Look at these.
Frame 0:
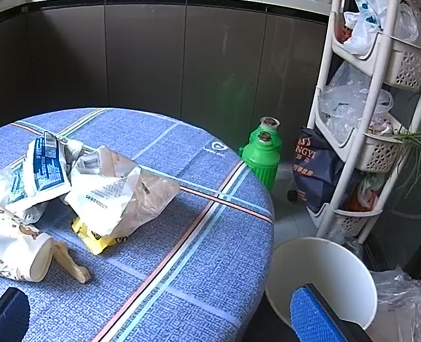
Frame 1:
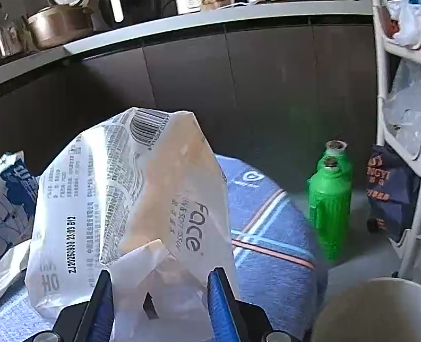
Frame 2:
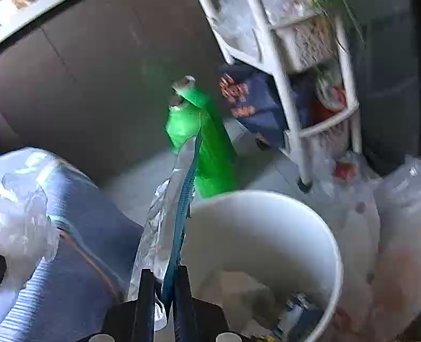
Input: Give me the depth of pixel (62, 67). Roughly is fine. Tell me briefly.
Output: I'd estimate 39 inches.
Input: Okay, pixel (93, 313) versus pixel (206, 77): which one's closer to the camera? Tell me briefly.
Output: That's pixel (93, 313).
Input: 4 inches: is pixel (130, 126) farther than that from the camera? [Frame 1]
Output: Yes.
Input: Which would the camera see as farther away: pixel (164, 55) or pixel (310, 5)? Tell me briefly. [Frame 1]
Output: Pixel (164, 55).
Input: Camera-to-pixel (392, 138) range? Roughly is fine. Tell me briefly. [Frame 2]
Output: Its depth is about 29 inches.
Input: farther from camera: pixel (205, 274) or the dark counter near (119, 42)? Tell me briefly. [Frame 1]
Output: The dark counter near (119, 42).
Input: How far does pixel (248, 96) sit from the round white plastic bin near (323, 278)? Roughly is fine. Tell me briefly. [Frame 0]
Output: ~35 inches
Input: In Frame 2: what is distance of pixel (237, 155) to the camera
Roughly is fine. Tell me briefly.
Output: Around 45 inches.
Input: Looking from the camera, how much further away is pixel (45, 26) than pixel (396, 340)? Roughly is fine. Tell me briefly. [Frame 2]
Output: 19 inches more distance.
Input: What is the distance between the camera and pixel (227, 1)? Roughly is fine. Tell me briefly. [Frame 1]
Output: I'd say 44 inches.
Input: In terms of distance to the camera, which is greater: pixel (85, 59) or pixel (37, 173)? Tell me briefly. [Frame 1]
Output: Pixel (85, 59) lies farther out.
